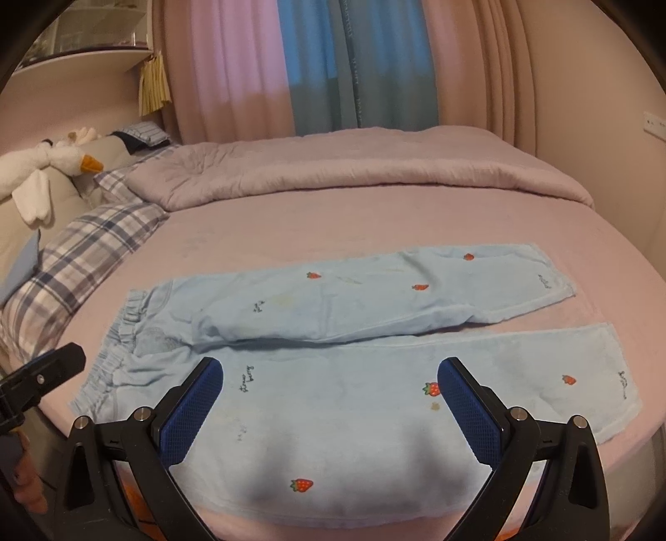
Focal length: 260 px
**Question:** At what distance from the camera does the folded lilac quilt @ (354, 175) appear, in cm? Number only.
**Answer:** 62.6

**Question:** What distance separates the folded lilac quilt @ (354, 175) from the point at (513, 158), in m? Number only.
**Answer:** 0.558

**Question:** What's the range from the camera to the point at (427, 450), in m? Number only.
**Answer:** 0.157

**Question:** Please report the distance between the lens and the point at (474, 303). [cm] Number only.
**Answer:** 26.6

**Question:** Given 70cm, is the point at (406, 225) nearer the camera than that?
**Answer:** yes

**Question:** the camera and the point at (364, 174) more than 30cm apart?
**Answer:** yes

